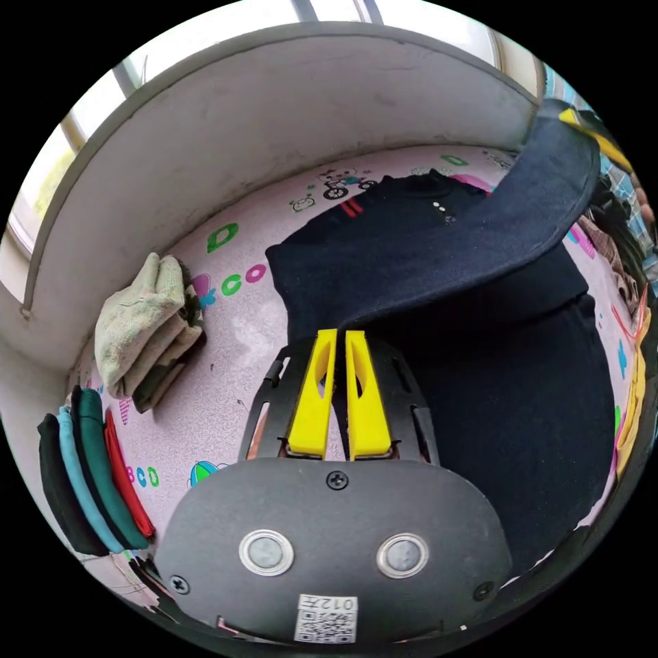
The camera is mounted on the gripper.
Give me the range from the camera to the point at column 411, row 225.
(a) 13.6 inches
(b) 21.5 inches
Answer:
a
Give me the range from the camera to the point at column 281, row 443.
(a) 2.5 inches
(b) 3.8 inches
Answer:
a
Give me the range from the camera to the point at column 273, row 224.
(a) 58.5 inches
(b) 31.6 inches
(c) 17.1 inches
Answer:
c
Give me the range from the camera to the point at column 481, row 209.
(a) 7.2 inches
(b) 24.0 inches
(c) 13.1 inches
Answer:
c
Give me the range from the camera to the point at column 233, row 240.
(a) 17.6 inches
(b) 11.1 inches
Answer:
a
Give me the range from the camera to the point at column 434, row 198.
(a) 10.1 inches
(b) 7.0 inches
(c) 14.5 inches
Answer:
c
